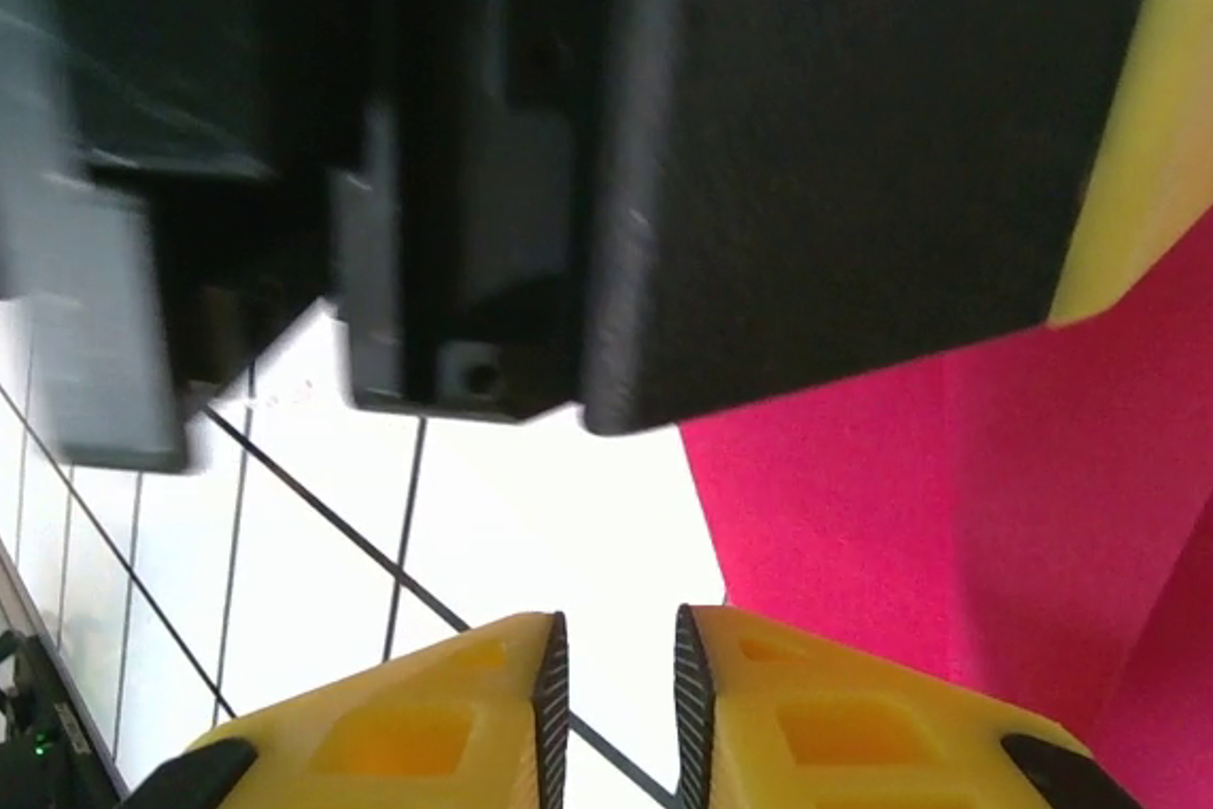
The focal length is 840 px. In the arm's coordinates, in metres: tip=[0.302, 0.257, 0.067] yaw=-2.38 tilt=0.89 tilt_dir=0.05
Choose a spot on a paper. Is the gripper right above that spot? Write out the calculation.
Paper: at (882, 504)
Spot straight below the gripper: (864, 570)
Error right in the picture ≈ 0.003 m
Error up in the picture ≈ 0.011 m
Picture right, in the arm's axes = (cos(yaw), sin(yaw)) = (cos(-2.38), sin(-2.38)) = (-0.724, -0.690)
Picture up, in the arm's axes = (-sin(yaw), cos(yaw)) = (0.690, -0.724)
Move = error right * picture right + error up * picture up = 0.003 * (-0.724, -0.690) + 0.011 * (0.690, -0.724) = (0.005, -0.010) m
Goal = tip + move = (0.302, 0.257) + (0.005, -0.010) = (0.307, 0.247) m
Distance to move = sqrt(0.005^2 + (-0.010)^2) = 0.011 m
Lined up (within 0.02 m)? 0.011 < 0.02, so yes
